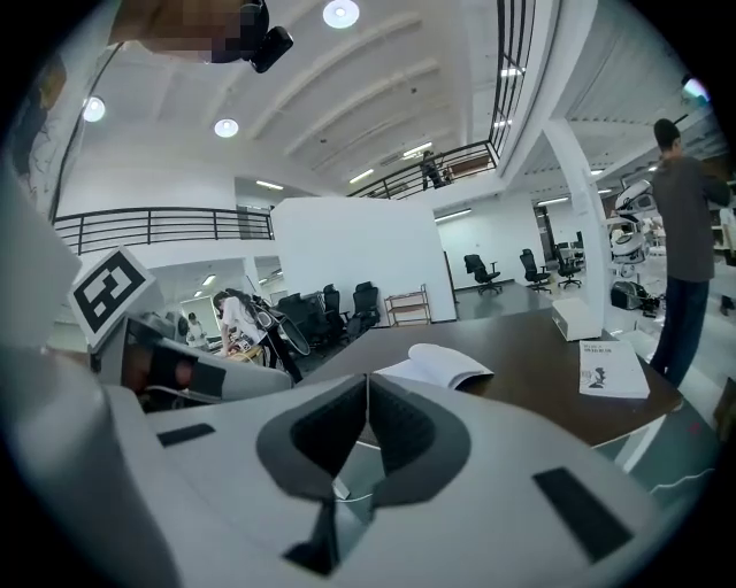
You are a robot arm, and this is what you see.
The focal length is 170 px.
the surface at x=311, y=302 vs the surface at x=243, y=264 nearer: The surface at x=311, y=302
the surface at x=317, y=203 depth value: 3.61 metres
3D distance between the surface at x=439, y=308 and the surface at x=521, y=229: 4.10 metres
depth to the surface at x=482, y=203: 4.35 metres
camera-nearest of the surface at x=439, y=308 and the surface at x=521, y=229: The surface at x=439, y=308
the surface at x=478, y=307 z distance from camera: 3.34 metres
real distance the surface at x=478, y=307 to the surface at x=482, y=203: 3.33 metres
